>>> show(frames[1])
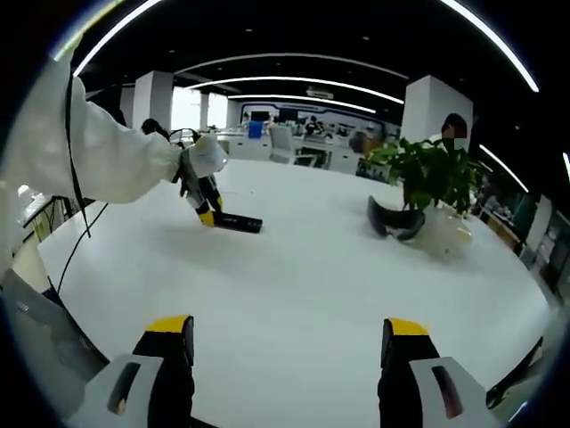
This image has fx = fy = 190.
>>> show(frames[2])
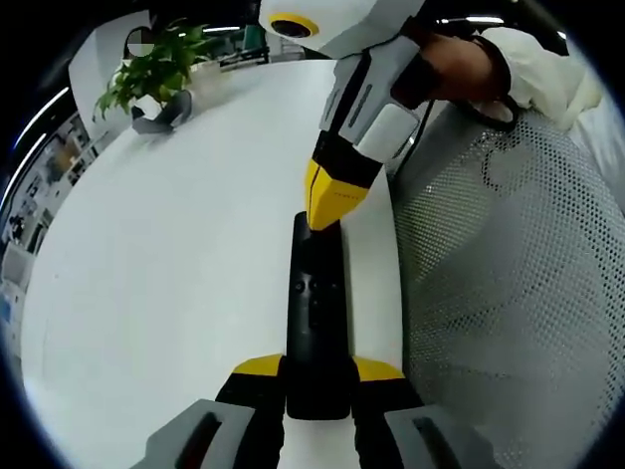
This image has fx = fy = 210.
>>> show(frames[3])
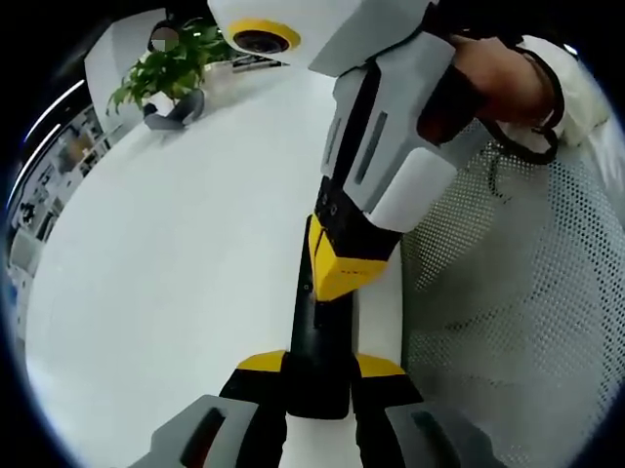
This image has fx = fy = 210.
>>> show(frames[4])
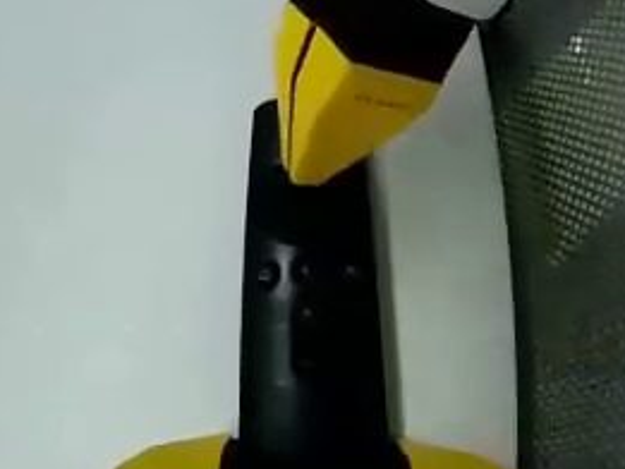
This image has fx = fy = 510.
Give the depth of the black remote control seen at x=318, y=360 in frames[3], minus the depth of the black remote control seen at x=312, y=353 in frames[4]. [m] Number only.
-0.029
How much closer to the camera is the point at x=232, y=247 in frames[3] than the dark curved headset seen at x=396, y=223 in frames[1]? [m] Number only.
0.273
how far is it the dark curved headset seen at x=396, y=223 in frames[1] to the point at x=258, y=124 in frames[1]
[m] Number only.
2.990
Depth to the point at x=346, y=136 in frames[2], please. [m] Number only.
0.100
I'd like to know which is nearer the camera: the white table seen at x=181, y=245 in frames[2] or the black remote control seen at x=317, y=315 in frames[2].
black remote control
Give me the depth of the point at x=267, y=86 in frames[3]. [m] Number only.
0.529
